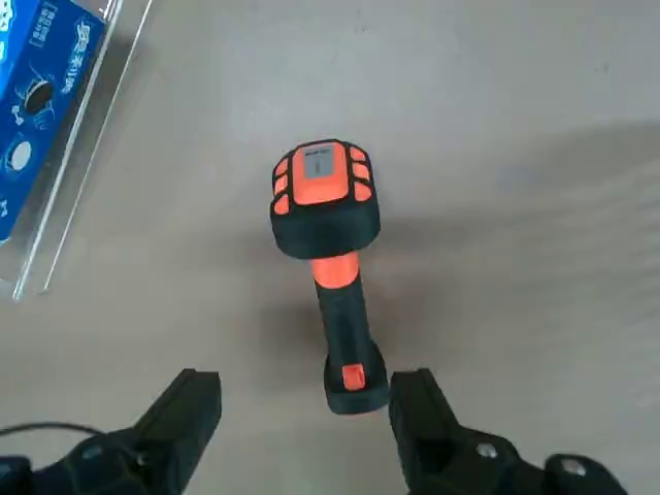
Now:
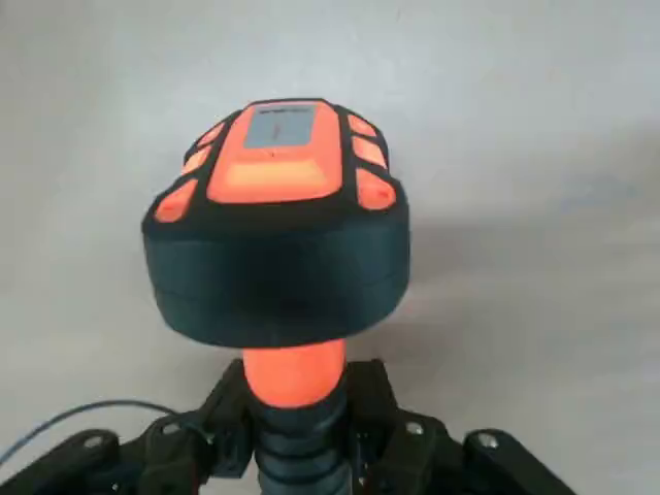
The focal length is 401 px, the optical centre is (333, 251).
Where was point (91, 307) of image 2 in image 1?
[199, 244]
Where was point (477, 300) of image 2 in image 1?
[445, 242]
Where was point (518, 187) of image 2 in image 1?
[471, 171]
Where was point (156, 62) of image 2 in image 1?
[249, 90]
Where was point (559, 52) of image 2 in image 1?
[497, 88]
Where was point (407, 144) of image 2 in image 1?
[403, 143]
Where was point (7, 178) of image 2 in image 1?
[152, 161]
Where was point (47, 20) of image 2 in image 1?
[184, 63]
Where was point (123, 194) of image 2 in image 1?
[224, 171]
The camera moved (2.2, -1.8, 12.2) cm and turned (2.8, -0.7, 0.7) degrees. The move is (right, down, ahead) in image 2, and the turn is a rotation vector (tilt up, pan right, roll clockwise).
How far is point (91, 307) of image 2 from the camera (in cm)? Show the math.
Same point in image 1: (199, 244)
Lens distortion: small
Corrected for the turn = (199, 244) rotated by (-2.8, 0.7, -0.7) degrees = (204, 265)
Shift in x = 204 - 91 = 113 px
Pixels from centre = 204 - 333 = -129 px
Depth = (focal length * move right - pixels from centre * move ahead) / shift = (401 * 2.2 - (-129) * 12.2) / 113 = (882.2 - (-1573.8)) / 113 = 2456 / 113 = 21.7 cm
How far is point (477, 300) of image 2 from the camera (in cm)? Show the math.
Same point in image 1: (445, 242)
Lens distortion: small
Corrected for the turn = (445, 242) rotated by (-2.8, 0.7, -0.7) degrees = (450, 260)
Shift in y = 260 - 300 = -40 px
Pixels from centre = 260 - 251 = 9 px
Depth = (focal length * move down - pixels from centre * move ahead) / shift = (401 * (-1.8) - 9 * 12.2) / (-40) = (-721.8 - 109.8) / (-40) = -831.6 / (-40) = 20.8 cm
